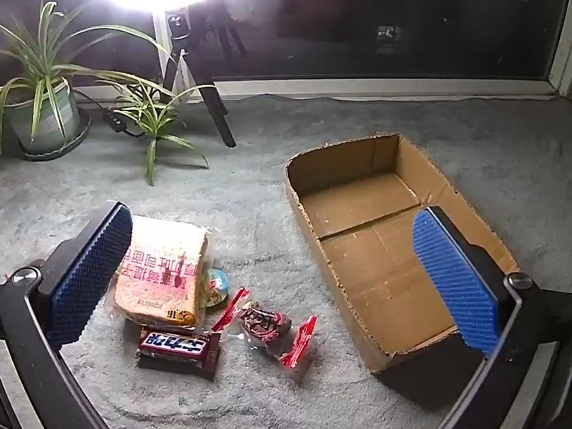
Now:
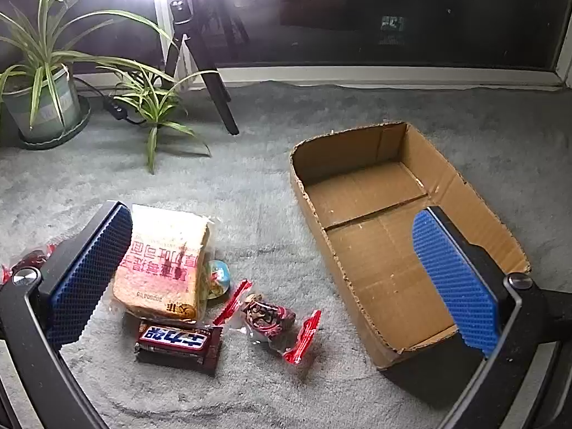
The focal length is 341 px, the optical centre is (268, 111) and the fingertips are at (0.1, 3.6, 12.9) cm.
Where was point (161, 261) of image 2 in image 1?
[161, 270]
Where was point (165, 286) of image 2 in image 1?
[166, 294]
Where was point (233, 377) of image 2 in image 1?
[232, 381]
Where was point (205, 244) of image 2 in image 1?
[204, 253]
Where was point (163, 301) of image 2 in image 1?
[163, 308]
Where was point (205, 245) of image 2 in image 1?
[203, 254]
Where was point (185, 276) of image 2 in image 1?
[185, 284]
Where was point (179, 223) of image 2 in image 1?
[178, 233]
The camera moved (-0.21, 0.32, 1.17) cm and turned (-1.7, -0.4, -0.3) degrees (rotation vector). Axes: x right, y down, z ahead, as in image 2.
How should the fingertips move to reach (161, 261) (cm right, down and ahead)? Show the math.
Same point in image 1: (161, 270)
Lens distortion: too large to triangulate
Estimated depth ≈ 29.3 cm
Right of the camera ≈ -10.3 cm
Down from the camera ≈ 14.4 cm
From the fingertips = (right, down, depth) − fingertips = (-10.3, 14.4, 29.3) − (0.1, 3.6, 12.9) = (-10.4, 10.8, 16.4) cm
Between the fingers? no
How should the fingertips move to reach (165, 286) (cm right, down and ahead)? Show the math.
Same point in image 1: (166, 294)
Lens distortion: too large to triangulate
Estimated depth ≈ 27.5 cm
Right of the camera ≈ -9.5 cm
Down from the camera ≈ 16.2 cm
From the fingertips = (right, down, depth) − fingertips = (-9.5, 16.2, 27.5) − (0.1, 3.6, 12.9) = (-9.6, 12.6, 14.6) cm
Between the fingers? no
